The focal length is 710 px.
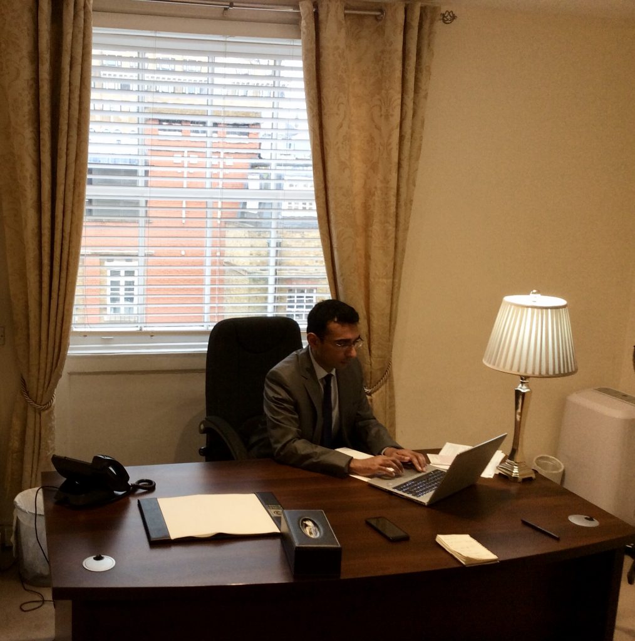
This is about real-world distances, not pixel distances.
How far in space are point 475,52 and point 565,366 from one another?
66.2 inches

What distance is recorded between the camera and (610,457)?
342cm

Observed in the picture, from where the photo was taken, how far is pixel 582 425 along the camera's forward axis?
3613 millimetres

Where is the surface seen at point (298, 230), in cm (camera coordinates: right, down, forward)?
(-9, -43, 343)

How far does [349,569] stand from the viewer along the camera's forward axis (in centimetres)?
177

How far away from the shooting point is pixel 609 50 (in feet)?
11.7

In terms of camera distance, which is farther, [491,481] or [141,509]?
[491,481]

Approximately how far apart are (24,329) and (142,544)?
1517 mm

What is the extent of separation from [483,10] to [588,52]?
61 cm

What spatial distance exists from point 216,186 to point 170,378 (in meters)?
0.92

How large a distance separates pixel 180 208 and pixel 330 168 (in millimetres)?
710

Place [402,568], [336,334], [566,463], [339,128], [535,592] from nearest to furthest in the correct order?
[402,568] → [535,592] → [336,334] → [339,128] → [566,463]

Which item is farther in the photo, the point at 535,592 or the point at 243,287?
the point at 243,287

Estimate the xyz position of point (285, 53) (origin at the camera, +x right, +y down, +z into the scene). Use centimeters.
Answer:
(-14, -121, 323)

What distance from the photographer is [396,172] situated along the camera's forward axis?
321 cm

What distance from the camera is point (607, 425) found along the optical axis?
3.45 meters

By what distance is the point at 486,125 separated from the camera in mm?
3477

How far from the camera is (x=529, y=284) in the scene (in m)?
3.68

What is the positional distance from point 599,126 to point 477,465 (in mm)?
2186

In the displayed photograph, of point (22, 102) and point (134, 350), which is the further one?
point (134, 350)

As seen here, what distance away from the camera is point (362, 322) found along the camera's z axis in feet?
10.8

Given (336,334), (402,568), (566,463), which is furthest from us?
(566,463)

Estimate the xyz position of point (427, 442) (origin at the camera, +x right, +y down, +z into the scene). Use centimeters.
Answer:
(57, 63, 369)
